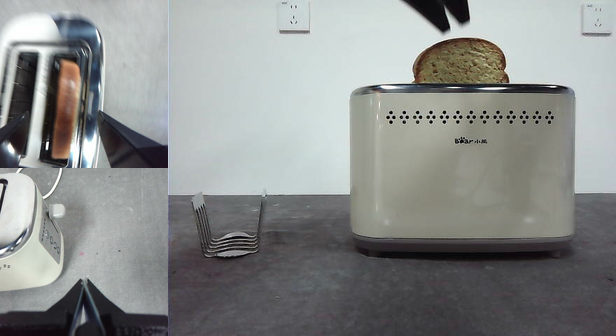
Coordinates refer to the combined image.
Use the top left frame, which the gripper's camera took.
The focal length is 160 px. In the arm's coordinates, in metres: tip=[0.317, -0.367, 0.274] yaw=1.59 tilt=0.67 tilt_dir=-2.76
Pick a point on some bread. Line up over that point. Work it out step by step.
Bread: pixel (66, 105)
Spot straight below the gripper: (78, 119)
Offset right in the picture ≈ -0.014 m
Offset up in the picture ≈ 0.017 m
Picture right, in the arm's axes = (cos(yaw), sin(yaw)) = (cos(1.59), sin(1.59)) = (-0.019, 1.000)
Picture up, in the arm's axes = (-sin(yaw), cos(yaw)) = (-1.000, -0.019)
Move = offset right × picture right + offset up × picture up = -0.014 × (-0.019, 1.000) + 0.017 × (-1.000, -0.019) = (-0.017, -0.014) m
New position = tip + move = (0.317, -0.367) + (-0.017, -0.014) = (0.300, -0.381) m
Distance to move = √((-0.017)² + (-0.014)²) = 0.022 m
Lined up already (within 0.02 m)? 0.022 ≥ 0.02, so no
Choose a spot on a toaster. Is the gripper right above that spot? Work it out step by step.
Toaster: pixel (25, 35)
Spot straight below the gripper: (78, 119)
Offset right in the picture ≈ -0.075 m
Offset up in the picture ≈ 0.125 m
Picture right, in the arm's axes = (cos(yaw), sin(yaw)) = (cos(1.59), sin(1.59)) = (-0.019, 1.000)
Picture up, in the arm's axes = (-sin(yaw), cos(yaw)) = (-1.000, -0.019)
Move = offset right × picture right + offset up × picture up = -0.075 × (-0.019, 1.000) + 0.125 × (-1.000, -0.019) = (-0.124, -0.077) m
New position = tip + move = (0.317, -0.367) + (-0.124, -0.077) = (0.193, -0.444) m
Distance to move = √((-0.124)² + (-0.077)²) = 0.146 m
Lined up (within 0.02 m)? 0.146 ≥ 0.02, so no
